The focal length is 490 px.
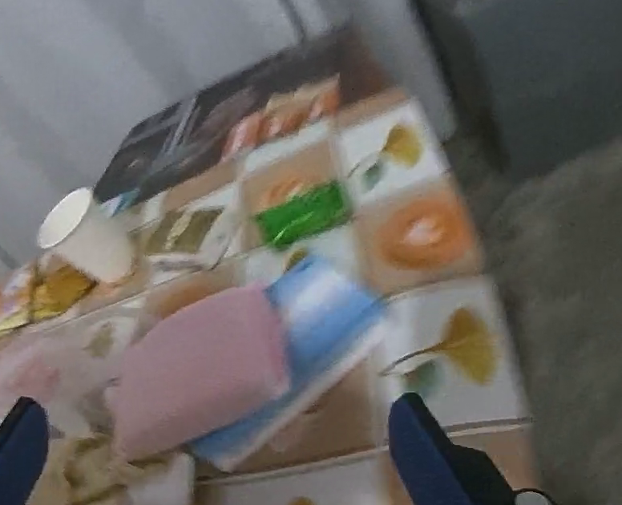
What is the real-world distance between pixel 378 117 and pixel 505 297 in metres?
0.478

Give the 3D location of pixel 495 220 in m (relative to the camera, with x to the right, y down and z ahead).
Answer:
(0.348, -0.061, 0.878)

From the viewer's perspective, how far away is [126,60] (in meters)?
0.980

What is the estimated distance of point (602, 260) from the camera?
0.727 meters

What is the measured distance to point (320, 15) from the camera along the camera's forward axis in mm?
871

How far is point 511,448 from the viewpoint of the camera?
0.190m

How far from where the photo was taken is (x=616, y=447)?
0.533 meters

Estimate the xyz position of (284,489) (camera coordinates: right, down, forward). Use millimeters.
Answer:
(-10, 113, 218)

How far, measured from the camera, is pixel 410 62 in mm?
995

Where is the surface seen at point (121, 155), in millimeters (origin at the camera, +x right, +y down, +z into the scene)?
(-351, -188, 868)

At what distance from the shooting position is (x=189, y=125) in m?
0.796

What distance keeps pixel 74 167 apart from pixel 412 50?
860 mm

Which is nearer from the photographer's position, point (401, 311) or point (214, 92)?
point (401, 311)

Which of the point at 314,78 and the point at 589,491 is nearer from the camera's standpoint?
the point at 589,491

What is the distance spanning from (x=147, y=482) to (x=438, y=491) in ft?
0.573

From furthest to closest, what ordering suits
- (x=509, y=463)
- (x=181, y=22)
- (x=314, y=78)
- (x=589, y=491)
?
1. (x=181, y=22)
2. (x=314, y=78)
3. (x=589, y=491)
4. (x=509, y=463)

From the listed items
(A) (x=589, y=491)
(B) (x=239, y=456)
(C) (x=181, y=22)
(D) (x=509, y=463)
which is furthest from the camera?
(C) (x=181, y=22)

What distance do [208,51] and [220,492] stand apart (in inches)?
37.60

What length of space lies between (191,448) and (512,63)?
0.793m

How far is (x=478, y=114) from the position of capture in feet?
3.002

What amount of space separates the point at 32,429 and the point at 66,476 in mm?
161

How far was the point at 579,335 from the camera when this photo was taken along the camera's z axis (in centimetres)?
66.5
